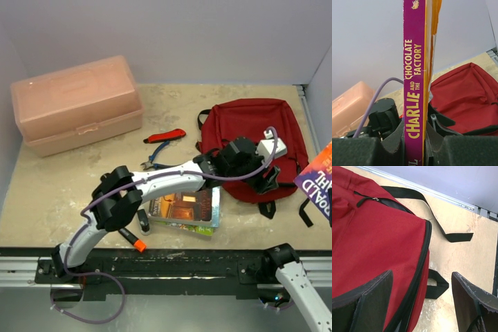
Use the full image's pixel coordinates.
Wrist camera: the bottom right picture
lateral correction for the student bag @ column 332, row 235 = left
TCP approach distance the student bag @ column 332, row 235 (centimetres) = 11.4
